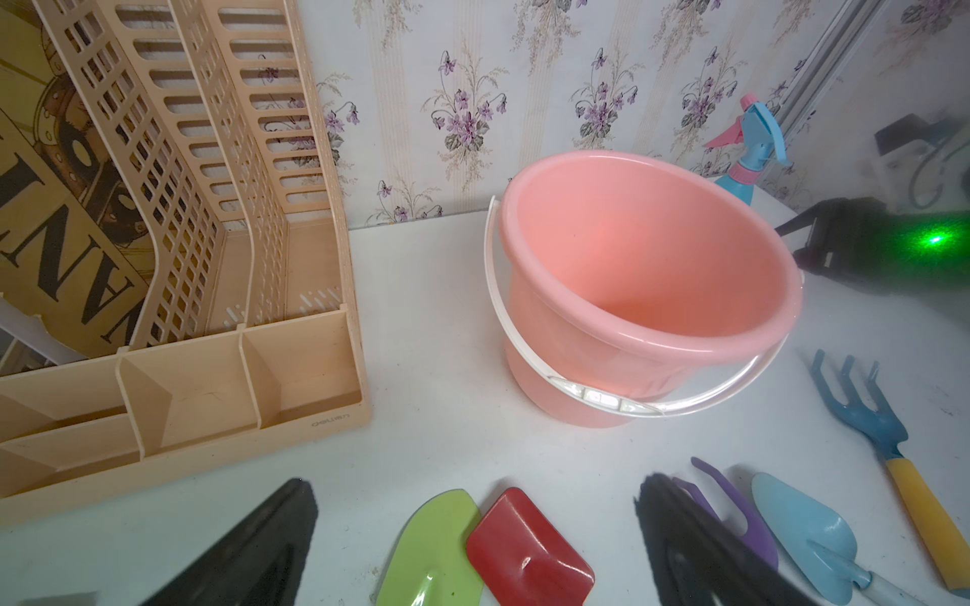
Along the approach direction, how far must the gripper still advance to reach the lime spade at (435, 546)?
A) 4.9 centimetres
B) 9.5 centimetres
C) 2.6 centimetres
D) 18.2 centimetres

B

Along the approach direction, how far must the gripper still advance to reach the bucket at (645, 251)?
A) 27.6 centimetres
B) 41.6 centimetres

A

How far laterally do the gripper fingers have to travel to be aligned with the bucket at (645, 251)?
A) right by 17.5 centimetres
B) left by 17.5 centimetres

A

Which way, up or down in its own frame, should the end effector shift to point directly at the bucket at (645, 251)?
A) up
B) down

B

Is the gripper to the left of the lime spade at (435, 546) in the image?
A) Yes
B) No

B

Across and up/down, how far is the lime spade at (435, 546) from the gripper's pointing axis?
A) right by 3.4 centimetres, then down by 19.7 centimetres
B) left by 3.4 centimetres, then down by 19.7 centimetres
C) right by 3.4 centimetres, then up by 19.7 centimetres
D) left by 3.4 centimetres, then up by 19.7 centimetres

B

